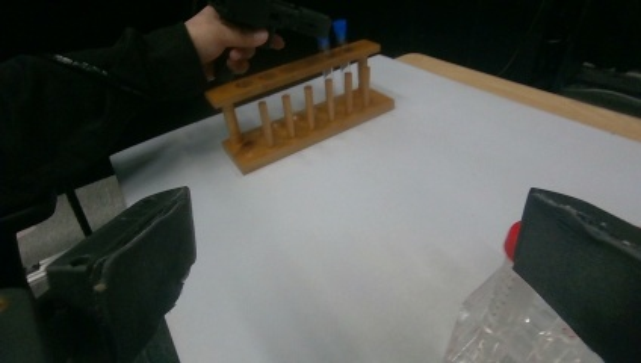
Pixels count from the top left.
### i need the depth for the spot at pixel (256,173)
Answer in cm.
About 39.1 cm from the camera.

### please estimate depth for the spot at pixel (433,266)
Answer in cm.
It's about 27.1 cm away.

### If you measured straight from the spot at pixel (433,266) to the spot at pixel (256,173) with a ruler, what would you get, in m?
0.222 m or so.

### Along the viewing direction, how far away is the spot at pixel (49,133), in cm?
Looks like 32.1 cm.

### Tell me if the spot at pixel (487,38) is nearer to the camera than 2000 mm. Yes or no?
Yes

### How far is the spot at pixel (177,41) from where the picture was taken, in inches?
The depth is 14.1 in.

